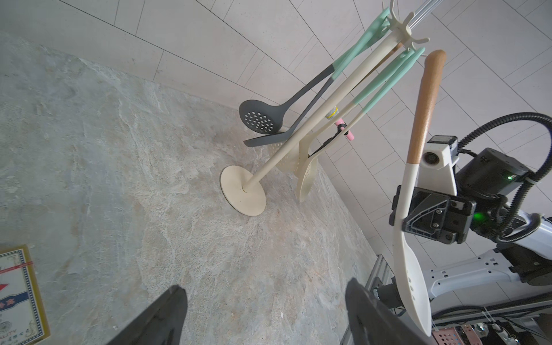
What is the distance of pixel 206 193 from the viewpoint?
40.2 cm

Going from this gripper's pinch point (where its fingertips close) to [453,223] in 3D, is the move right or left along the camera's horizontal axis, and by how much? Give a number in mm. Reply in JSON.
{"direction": "right", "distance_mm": 267}

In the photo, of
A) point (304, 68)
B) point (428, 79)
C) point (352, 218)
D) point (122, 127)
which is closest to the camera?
point (428, 79)

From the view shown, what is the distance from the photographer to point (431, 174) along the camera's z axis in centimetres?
29.4

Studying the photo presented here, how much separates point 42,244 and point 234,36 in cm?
54.1

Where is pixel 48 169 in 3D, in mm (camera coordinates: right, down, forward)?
(-284, -15, 249)

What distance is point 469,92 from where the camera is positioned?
28.27 inches

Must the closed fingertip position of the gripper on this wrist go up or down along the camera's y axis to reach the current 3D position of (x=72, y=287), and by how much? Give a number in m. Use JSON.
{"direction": "down", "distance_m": 0.058}

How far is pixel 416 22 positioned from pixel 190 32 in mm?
853

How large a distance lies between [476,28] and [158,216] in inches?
45.51

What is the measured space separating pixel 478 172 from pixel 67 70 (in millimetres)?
709

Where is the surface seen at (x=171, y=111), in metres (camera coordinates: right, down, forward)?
(-0.230, -0.153, 0.458)

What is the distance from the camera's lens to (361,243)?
81.8 cm

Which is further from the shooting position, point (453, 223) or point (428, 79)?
point (453, 223)

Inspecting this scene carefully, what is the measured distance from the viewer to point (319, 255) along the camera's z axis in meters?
0.562

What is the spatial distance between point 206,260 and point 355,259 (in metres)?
0.583

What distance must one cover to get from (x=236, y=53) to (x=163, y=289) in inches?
22.03

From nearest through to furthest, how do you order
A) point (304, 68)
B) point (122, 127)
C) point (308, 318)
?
point (122, 127) < point (308, 318) < point (304, 68)

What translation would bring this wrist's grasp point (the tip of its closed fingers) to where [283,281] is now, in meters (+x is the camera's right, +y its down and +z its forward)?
(0.032, 0.152, 0.322)

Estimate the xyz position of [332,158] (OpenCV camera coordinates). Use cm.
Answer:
(34.3, -11.0, 102.7)

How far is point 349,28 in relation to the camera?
68.2cm

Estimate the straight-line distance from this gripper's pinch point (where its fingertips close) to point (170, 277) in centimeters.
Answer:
24.5

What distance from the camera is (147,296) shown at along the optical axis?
0.817 feet

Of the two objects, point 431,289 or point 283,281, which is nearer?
point 283,281

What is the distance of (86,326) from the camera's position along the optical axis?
20.2 centimetres

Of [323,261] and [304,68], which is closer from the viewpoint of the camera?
[323,261]

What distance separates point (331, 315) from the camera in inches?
18.25
